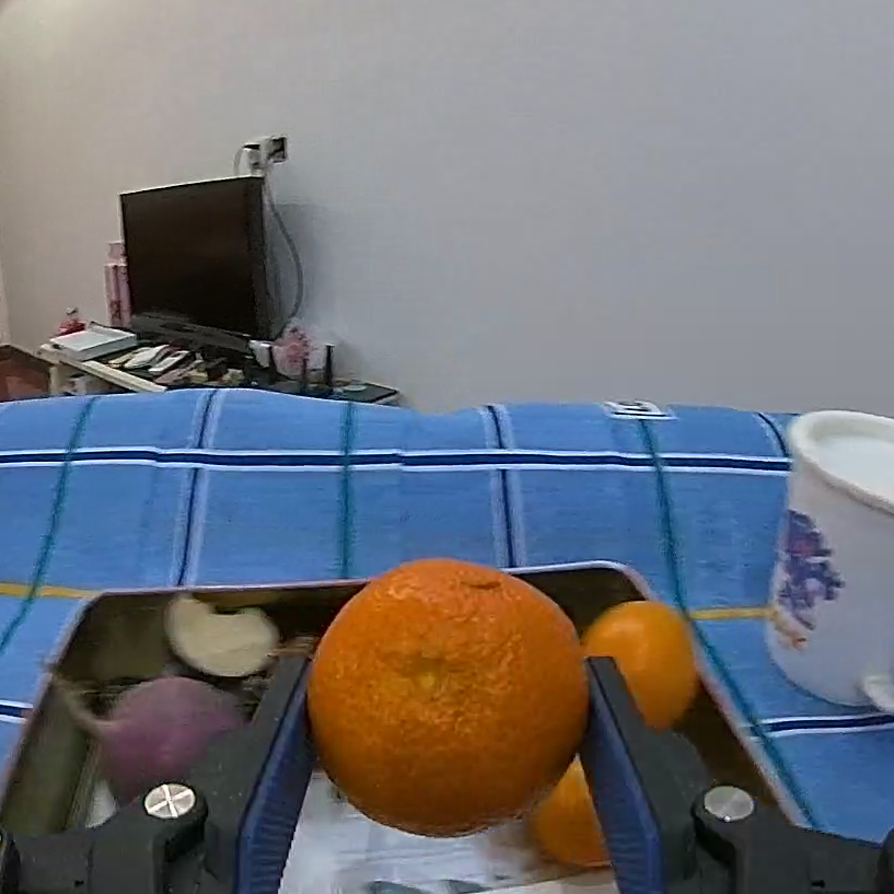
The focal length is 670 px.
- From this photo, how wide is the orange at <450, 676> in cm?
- Roughly 4.3 cm
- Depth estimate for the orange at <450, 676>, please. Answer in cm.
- Roughly 9.4 cm
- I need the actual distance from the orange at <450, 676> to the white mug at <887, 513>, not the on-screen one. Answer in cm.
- Roughly 17.8 cm
